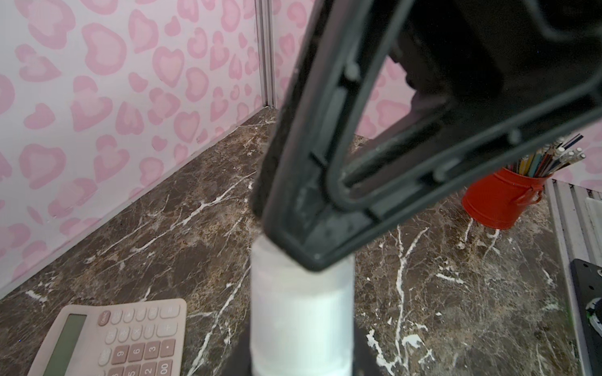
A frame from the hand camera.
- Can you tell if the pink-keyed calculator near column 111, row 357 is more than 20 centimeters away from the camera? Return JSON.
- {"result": true}
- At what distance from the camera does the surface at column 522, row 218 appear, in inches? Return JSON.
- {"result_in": 20.3}
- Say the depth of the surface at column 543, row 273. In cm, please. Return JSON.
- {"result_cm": 43.7}
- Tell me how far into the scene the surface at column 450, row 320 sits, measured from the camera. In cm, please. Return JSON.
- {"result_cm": 38.4}
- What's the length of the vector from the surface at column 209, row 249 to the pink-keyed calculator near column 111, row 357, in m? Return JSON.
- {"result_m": 0.170}
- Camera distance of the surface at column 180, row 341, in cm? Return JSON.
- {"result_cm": 34.7}
